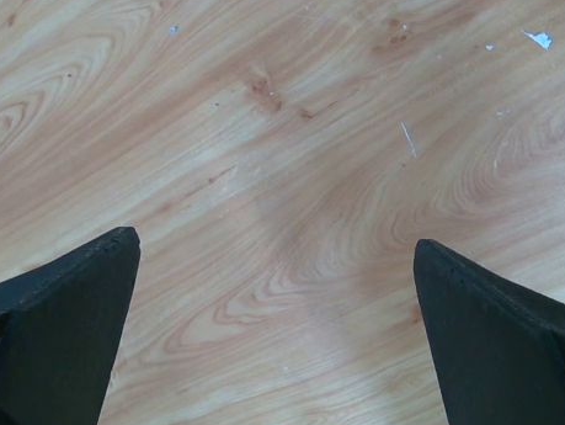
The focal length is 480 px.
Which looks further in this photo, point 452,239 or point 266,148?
point 266,148

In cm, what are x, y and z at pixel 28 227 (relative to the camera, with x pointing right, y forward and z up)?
(-18.8, 35.4, -1.1)

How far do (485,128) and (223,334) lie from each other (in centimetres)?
20.9

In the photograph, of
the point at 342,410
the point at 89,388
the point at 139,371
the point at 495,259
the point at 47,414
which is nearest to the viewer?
the point at 47,414

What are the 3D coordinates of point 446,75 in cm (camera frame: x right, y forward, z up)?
(9.8, 28.5, 8.2)

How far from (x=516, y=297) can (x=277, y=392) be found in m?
0.244

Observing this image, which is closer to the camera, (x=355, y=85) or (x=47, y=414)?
(x=47, y=414)

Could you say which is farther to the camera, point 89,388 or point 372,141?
point 372,141

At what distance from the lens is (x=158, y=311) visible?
33.2cm

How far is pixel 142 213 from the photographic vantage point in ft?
1.092

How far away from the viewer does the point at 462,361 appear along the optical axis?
0.367 ft

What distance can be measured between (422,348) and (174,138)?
0.683 feet

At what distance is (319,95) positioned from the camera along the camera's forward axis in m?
0.303

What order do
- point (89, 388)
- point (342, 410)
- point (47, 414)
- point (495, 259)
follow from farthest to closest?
point (342, 410) > point (495, 259) > point (89, 388) > point (47, 414)

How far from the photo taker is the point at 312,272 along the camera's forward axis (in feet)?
1.009

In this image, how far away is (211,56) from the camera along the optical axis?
0.318 meters

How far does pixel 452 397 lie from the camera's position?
11.8cm

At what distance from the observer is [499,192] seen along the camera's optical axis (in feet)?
0.923

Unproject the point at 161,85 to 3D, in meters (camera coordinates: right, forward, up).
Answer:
(-0.083, 0.326, 0.088)

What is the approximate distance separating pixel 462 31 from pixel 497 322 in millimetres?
238

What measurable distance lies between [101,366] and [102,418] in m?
0.259

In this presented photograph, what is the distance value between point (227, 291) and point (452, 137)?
0.172 meters

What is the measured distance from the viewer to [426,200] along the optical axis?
0.953 ft
